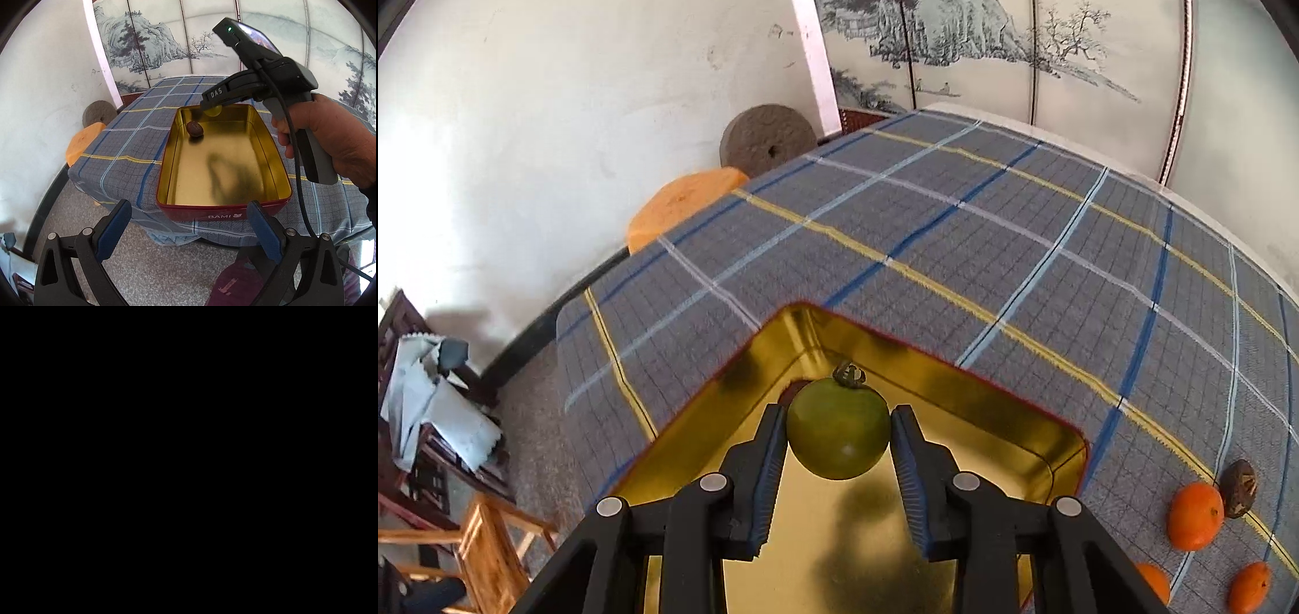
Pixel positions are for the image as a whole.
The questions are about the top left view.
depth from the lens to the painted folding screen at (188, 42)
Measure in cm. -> 93.3 cm, roughly.
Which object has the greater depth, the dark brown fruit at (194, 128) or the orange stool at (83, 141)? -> The orange stool is the more distant one.
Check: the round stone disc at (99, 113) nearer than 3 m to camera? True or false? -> true
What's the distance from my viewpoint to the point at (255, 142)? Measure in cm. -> It's about 27.7 cm away.
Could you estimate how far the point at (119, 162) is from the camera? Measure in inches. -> I'd estimate 11.4 in.
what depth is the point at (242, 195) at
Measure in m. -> The camera is 0.207 m from the point at (242, 195).
